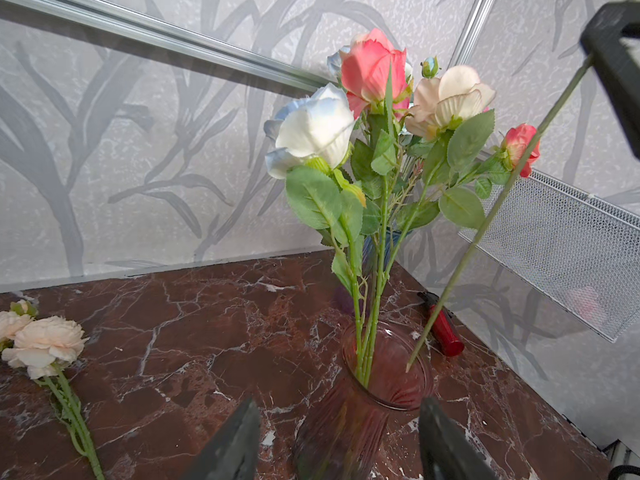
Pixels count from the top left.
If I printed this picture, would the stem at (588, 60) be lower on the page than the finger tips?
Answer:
No.
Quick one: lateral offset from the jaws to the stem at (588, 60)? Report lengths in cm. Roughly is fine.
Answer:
Just about 14 cm right.
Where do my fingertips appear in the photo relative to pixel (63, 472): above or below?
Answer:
In the photo, the fingertips are above pixel (63, 472).
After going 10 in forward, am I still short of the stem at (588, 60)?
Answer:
no
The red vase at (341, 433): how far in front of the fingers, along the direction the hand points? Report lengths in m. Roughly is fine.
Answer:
0.13 m from the fingertips.
